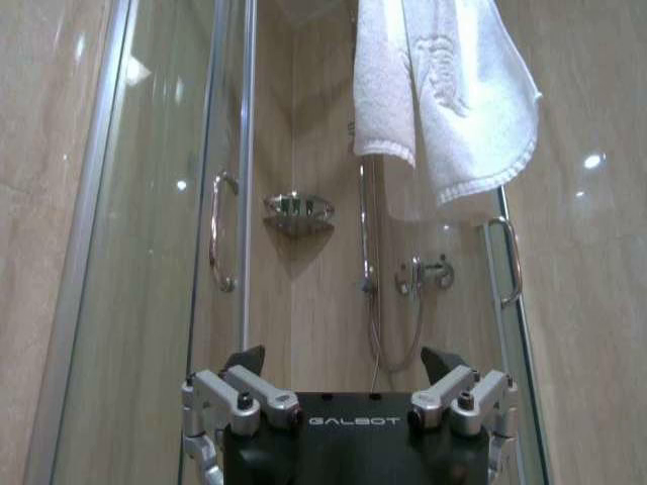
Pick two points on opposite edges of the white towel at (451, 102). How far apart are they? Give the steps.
Real size ≈ 23.3 cm
Edges: (355, 102), (536, 102)
Apparent size = 536 − 355 = 181 px
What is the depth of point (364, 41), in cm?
49.6
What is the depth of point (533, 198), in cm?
102.8
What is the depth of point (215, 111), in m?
0.581
